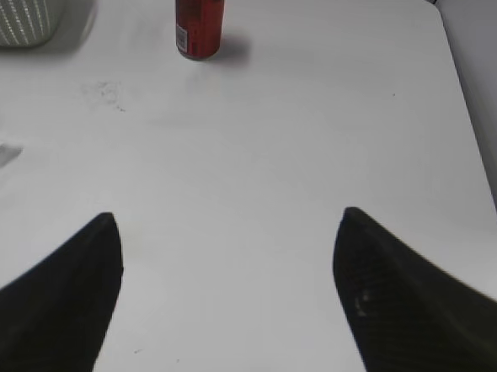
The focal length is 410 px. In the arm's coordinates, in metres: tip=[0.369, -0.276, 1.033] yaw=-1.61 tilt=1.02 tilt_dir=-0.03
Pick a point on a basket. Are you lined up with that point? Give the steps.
Basket: at (18, 16)
Going straight down, the gripper lands at: (229, 366)
Gap right in the picture ≈ -0.219 m
Gap up in the picture ≈ 0.330 m
Picture right, in the arm's axes = (cos(yaw), sin(yaw)) = (cos(-1.61), sin(-1.61)) = (-0.039, -0.999)
Picture up, in the arm's axes = (-sin(yaw), cos(yaw)) = (0.999, -0.039)
Move = gap right * picture right + gap up * picture up = -0.219 * (-0.039, -0.999) + 0.330 * (0.999, -0.039) = (0.338, 0.206) m
New position = tip + move = (0.369, -0.276) + (0.338, 0.206) = (0.707, -0.070) m
Distance to move = sqrt(0.338^2 + 0.206^2) = 0.396 m
Lined up (within 0.02 m)? 0.396 >= 0.02, so no
